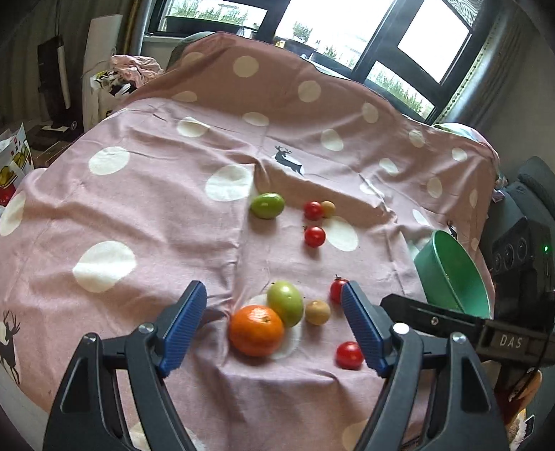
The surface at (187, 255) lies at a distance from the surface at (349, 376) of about 18.9cm.
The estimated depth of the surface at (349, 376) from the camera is 15.0cm.
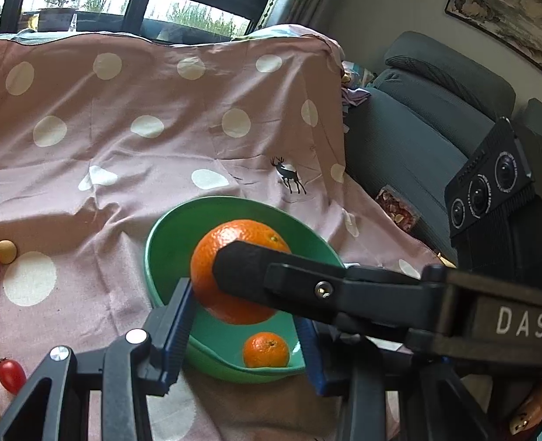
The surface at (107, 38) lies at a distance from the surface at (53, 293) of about 52.7cm.
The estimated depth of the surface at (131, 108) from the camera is 44.6cm.
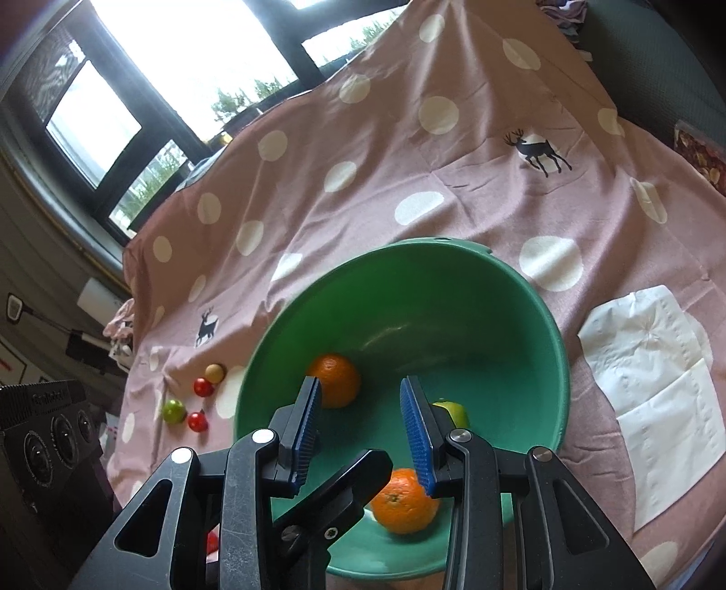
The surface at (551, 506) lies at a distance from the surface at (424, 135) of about 45.6cm.
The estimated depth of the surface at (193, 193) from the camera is 49.7cm.
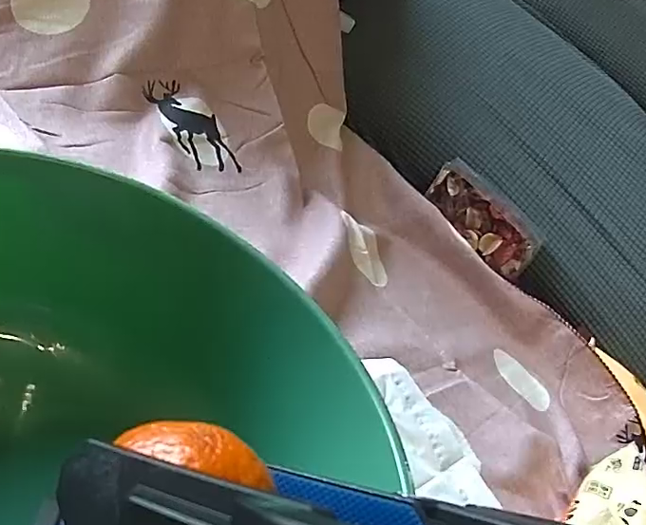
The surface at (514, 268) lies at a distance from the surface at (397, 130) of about 18.8cm.
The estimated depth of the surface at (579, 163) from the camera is 59.8cm.
